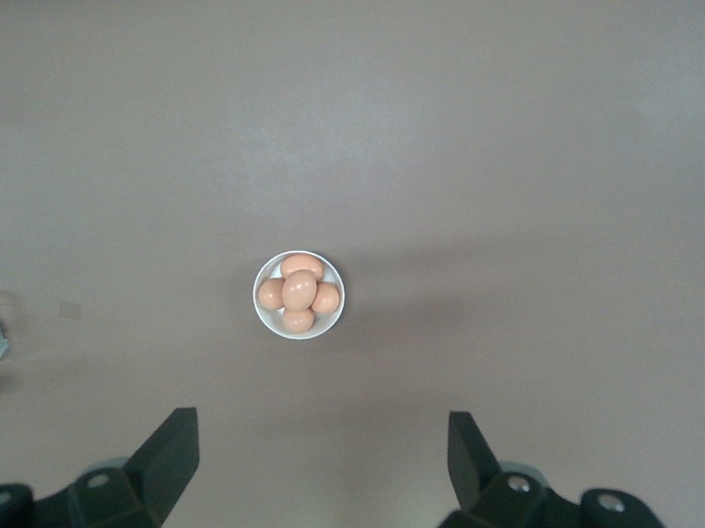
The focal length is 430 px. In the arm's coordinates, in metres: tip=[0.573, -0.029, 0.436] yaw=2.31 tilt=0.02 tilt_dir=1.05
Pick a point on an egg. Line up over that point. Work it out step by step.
Egg: pixel (300, 290)
Going straight down, the gripper lands at: (342, 265)
Gap right in the picture ≈ -0.053 m
Gap up in the picture ≈ -0.025 m
Picture right, in the arm's axes = (cos(yaw), sin(yaw)) = (cos(2.31), sin(2.31)) = (-0.674, 0.739)
Picture up, in the arm's axes = (-sin(yaw), cos(yaw)) = (-0.739, -0.674)
Move = gap right × picture right + gap up × picture up = -0.053 × (-0.674, 0.739) + (-0.025) × (-0.739, -0.674) = (0.054, -0.022) m
Target = tip + move = (0.573, -0.029) + (0.054, -0.022) = (0.627, -0.051) m
Distance to move = √(0.054² + (-0.022)²) = 0.058 m
Lined up before moving (within 0.02 m)? 0.058 ≥ 0.02, so no
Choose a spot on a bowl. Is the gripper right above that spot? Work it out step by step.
Bowl: pixel (324, 321)
Going straight down, the gripper lands at: (342, 265)
Gap right in the picture ≈ -0.024 m
Gap up in the picture ≈ -0.071 m
Picture right, in the arm's axes = (cos(yaw), sin(yaw)) = (cos(2.31), sin(2.31)) = (-0.674, 0.739)
Picture up, in the arm's axes = (-sin(yaw), cos(yaw)) = (-0.739, -0.674)
Move = gap right × picture right + gap up × picture up = -0.024 × (-0.674, 0.739) + (-0.071) × (-0.739, -0.674) = (0.069, 0.030) m
Target = tip + move = (0.573, -0.029) + (0.069, 0.030) = (0.642, 0.001) m
Distance to move = √(0.069² + 0.030²) = 0.075 m
Lined up (within 0.02 m)? 0.075 ≥ 0.02, so no
